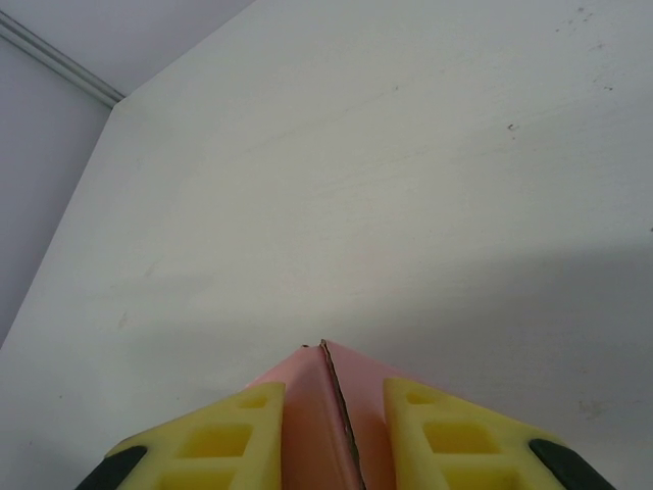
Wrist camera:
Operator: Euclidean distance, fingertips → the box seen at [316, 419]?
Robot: around 9 mm
